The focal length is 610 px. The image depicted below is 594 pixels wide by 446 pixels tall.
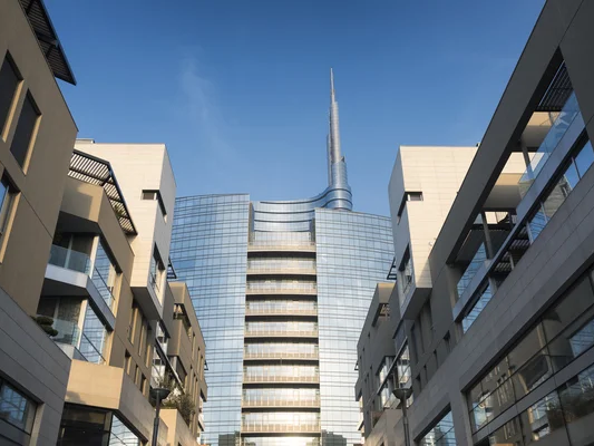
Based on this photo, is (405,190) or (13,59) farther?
(405,190)

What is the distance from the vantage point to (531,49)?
22.1 meters

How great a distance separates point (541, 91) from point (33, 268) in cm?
1914

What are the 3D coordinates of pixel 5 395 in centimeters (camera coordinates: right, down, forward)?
(-861, 507, 1810)

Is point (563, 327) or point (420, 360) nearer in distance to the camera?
point (563, 327)

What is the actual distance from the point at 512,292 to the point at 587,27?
959cm

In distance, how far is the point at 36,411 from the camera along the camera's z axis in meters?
20.3

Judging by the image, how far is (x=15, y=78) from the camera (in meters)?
20.4

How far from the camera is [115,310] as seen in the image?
31.6m

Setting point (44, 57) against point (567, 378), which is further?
point (44, 57)

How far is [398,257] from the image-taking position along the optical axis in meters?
40.5

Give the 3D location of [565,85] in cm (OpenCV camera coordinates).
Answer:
(928, -475, 2116)

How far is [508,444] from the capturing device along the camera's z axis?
23.1 m

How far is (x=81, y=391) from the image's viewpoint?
25.5 meters

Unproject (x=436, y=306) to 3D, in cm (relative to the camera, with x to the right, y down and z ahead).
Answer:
(775, 462, 3410)

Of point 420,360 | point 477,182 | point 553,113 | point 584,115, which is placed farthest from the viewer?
point 420,360

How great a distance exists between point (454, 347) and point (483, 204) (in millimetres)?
7242

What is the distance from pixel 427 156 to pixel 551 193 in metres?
19.3

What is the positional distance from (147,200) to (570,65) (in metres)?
27.0

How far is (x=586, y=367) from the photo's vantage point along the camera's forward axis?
57.4 feet

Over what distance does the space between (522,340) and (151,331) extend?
81.8ft

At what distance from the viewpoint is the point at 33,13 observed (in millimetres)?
24153

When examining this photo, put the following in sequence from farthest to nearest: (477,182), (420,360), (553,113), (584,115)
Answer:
(420,360) → (477,182) → (553,113) → (584,115)
